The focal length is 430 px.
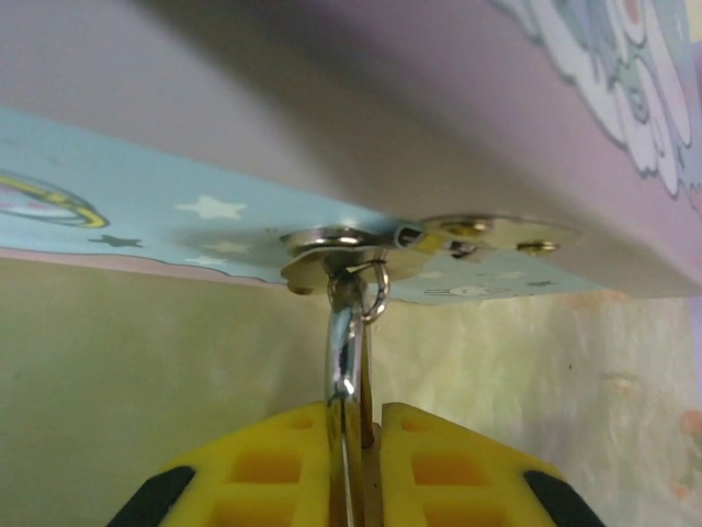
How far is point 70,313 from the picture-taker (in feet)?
0.238

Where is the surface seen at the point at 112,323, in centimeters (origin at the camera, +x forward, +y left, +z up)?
(7.7, 4.3, -1.1)

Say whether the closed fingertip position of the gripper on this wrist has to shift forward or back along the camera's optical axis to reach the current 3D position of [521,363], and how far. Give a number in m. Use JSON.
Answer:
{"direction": "forward", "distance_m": 0.088}

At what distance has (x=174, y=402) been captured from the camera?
0.082 meters

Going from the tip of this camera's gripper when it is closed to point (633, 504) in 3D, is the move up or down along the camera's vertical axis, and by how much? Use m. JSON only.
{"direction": "down", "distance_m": 0.117}

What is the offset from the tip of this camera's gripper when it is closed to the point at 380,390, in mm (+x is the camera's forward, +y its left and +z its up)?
(26, -7, -6)

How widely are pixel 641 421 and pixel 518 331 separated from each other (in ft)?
0.610

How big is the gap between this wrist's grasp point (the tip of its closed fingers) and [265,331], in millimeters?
25

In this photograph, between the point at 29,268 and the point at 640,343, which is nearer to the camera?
the point at 29,268

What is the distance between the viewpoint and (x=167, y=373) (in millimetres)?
82

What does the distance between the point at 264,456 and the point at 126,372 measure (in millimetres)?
30

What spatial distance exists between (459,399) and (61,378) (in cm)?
11.8

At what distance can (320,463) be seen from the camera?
0.065m

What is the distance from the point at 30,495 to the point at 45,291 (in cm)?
3.1

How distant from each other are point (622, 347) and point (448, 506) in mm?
286

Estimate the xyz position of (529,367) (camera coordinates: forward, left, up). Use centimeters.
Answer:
(18.7, -7.8, -4.5)

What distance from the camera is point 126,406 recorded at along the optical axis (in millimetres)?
77

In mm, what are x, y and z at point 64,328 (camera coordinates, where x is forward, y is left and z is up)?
(72, 48, -11)

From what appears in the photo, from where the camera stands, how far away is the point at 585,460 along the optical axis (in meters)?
0.217

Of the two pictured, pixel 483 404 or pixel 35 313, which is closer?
pixel 35 313

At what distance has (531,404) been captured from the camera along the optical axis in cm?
18.4

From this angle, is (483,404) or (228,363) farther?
(483,404)

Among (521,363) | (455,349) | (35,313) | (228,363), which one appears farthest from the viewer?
(521,363)

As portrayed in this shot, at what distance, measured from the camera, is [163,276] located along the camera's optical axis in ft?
0.275

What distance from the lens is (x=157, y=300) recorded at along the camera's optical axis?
8.3 cm

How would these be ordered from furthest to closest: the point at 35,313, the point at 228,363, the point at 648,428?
the point at 648,428 > the point at 228,363 > the point at 35,313

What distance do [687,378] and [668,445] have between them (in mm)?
122
